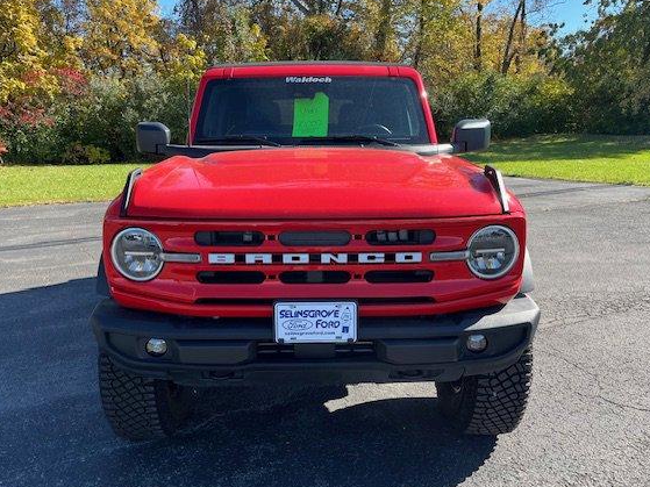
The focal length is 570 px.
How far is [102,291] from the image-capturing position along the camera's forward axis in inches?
98.2

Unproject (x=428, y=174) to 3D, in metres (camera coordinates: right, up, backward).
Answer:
(0.48, 0.32, -2.70)

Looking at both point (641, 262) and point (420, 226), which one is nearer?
point (420, 226)

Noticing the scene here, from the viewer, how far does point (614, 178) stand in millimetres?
14167

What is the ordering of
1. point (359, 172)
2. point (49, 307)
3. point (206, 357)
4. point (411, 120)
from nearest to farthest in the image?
1. point (206, 357)
2. point (359, 172)
3. point (411, 120)
4. point (49, 307)

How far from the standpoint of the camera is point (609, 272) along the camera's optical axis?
596 centimetres

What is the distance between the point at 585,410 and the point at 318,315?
1.82 metres

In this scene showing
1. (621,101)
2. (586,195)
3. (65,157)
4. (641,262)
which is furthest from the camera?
(621,101)

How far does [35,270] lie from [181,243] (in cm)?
472

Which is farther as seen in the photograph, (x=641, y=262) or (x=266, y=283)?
(x=641, y=262)

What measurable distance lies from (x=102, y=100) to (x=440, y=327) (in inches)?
878

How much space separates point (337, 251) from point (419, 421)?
1.28m

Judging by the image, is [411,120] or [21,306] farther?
[21,306]

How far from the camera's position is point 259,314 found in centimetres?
230

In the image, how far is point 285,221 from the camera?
2239mm

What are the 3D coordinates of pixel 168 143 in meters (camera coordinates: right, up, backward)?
(-1.04, 0.66, -3.79)

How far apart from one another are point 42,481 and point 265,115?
7.81 ft

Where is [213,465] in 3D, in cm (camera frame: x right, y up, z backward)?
(-52, -103, -266)

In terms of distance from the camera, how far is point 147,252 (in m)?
2.32

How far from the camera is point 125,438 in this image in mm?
2793

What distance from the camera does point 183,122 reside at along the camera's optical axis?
2286 cm

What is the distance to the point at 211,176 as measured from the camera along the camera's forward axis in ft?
8.73

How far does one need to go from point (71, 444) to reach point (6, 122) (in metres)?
20.9
